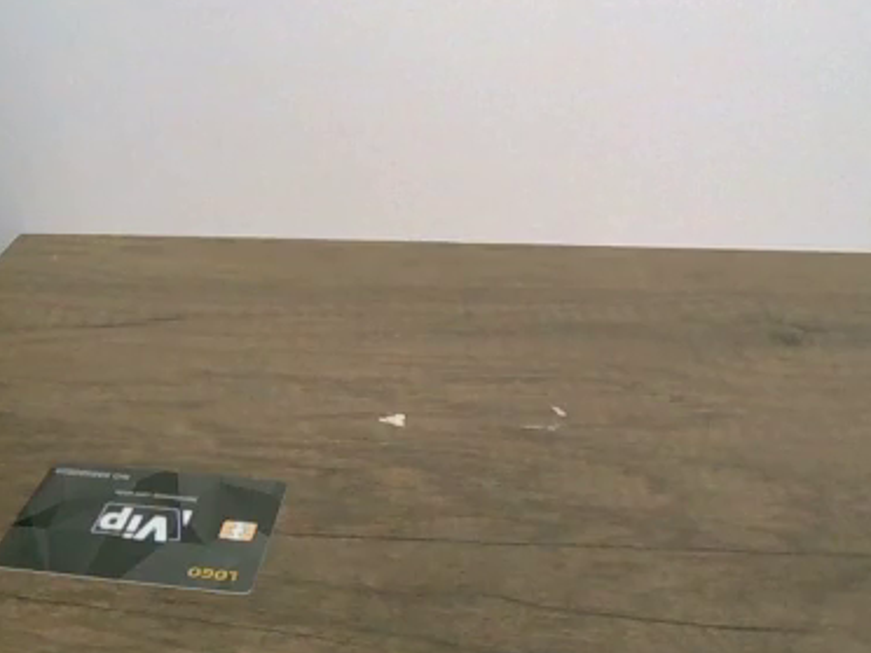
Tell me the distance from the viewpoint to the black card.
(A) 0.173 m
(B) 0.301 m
B
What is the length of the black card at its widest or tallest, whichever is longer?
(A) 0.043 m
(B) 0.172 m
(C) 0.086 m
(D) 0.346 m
C
